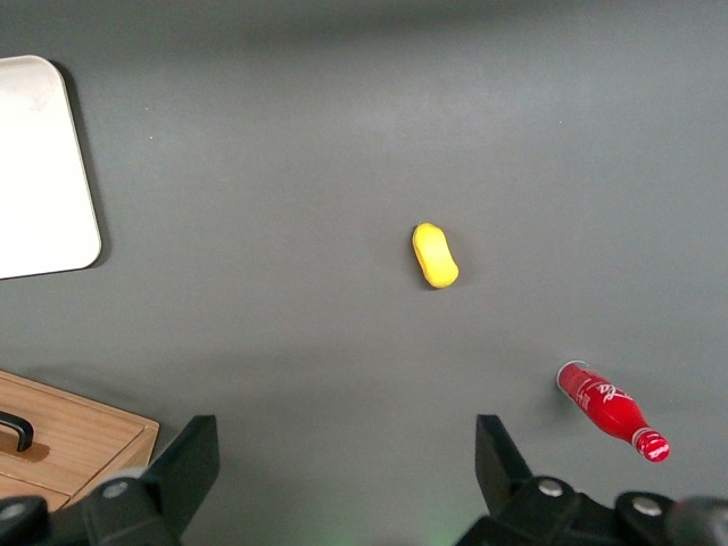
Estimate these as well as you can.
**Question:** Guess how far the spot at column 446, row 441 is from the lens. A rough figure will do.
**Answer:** about 63 cm

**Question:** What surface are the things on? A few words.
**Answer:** A plain grey surface

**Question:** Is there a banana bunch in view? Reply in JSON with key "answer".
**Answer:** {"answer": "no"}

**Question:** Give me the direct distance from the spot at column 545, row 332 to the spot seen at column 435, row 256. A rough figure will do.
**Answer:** about 21 cm

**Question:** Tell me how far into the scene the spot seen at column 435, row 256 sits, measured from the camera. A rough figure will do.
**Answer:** about 54 cm

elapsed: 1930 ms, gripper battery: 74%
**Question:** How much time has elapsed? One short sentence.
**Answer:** The elapsed time is 1930 ms.

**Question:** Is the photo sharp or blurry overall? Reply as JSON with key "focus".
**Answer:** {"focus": "sharp"}

